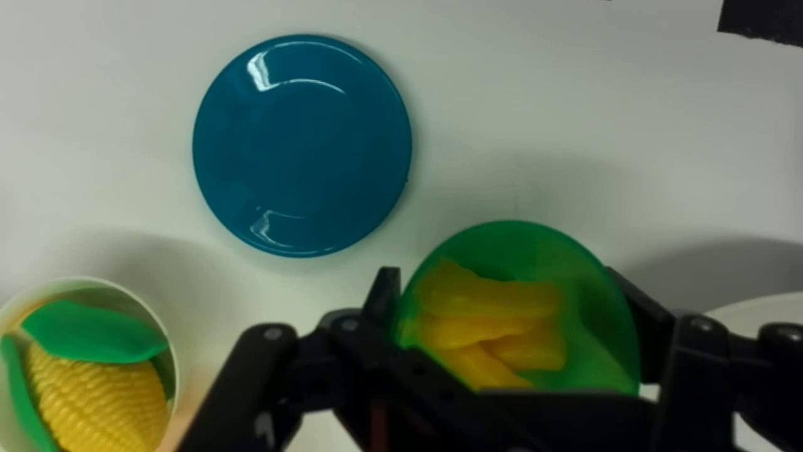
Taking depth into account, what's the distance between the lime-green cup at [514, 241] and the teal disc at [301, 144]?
10.8 cm

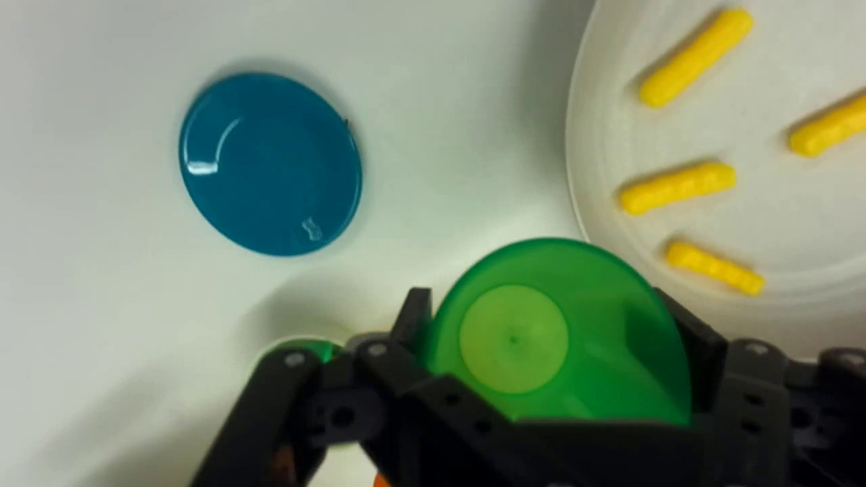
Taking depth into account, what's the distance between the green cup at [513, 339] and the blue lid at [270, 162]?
17.1 cm

